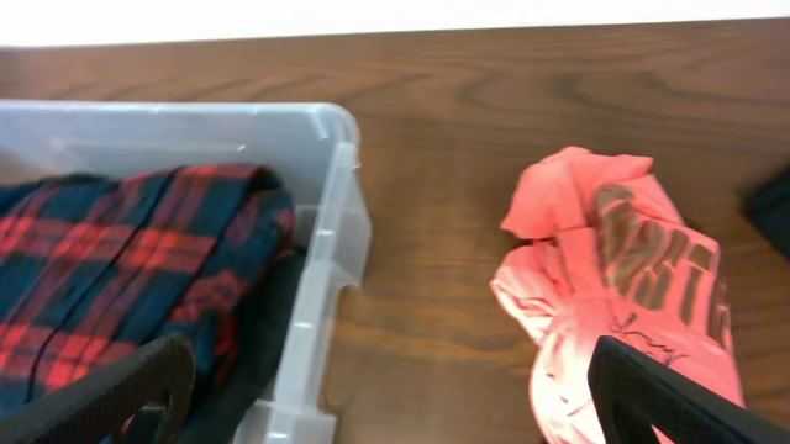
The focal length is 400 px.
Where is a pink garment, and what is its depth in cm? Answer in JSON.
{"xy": [612, 275], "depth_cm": 26.8}
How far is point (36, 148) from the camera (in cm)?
35.0
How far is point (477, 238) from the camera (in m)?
0.34
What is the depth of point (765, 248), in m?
0.30
